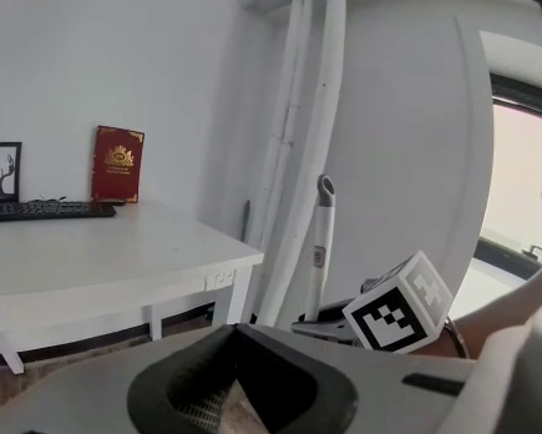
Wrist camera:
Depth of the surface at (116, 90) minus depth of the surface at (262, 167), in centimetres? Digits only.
-72.6

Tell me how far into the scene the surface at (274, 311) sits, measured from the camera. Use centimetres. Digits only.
78.8

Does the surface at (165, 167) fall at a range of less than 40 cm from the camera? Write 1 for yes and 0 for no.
0

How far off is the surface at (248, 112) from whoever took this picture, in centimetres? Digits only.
98.9

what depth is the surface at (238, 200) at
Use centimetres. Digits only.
109.1

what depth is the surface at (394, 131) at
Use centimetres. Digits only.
70.2

